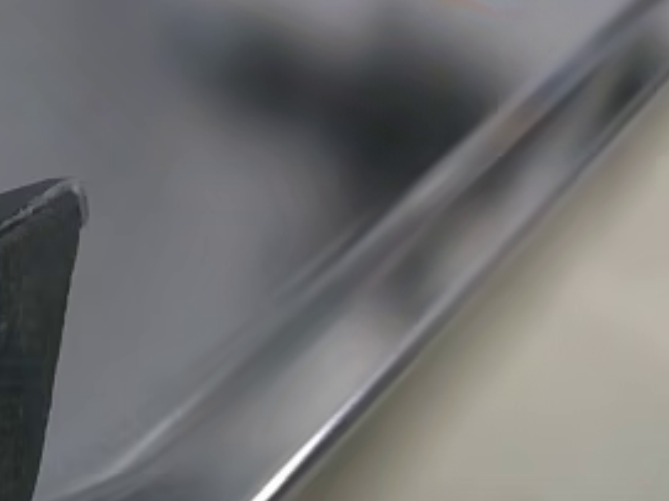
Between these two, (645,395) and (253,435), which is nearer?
(253,435)

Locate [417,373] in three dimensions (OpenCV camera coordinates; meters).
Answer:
(0.012, 0.017, 0.146)

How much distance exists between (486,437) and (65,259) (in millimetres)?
67

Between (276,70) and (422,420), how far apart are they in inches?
3.56

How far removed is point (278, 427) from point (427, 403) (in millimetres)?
34

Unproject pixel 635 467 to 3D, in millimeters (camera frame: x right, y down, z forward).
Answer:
(41, 29, 138)

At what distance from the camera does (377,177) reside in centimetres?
18.0

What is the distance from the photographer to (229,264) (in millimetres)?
159

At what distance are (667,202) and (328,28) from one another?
0.275 feet

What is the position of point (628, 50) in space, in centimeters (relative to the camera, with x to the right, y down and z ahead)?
(5.5, -3.7, 17.9)

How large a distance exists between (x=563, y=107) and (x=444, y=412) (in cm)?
5.7

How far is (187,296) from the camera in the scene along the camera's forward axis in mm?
153

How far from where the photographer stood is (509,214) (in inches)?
5.70

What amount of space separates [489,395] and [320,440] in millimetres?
38

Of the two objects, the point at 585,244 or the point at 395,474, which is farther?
the point at 585,244

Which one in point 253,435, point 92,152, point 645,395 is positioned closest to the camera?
point 253,435

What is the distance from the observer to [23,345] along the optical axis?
0.09 metres

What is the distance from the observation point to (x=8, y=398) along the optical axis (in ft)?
0.27

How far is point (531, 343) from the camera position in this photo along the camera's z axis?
0.500 feet

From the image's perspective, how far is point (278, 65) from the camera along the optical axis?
0.20 meters

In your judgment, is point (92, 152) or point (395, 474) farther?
point (92, 152)

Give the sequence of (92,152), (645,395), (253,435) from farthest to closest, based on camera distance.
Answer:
(92,152)
(645,395)
(253,435)

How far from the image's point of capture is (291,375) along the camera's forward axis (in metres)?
0.12
